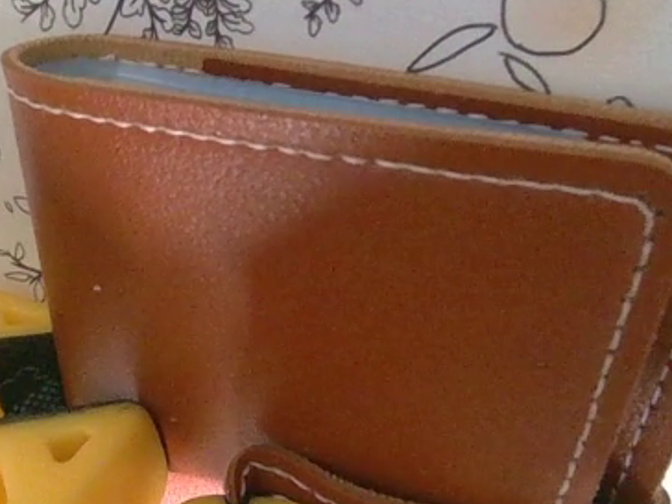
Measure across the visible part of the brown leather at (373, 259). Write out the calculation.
Physical size ≈ 4.6 cm
Edge pixels: (339, 476), (402, 77)
Size in the image = √((402 − 339)² + (476 − 77)²) = 404 px
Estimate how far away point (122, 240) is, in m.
0.08
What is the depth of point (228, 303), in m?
0.08
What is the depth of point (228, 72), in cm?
7.9
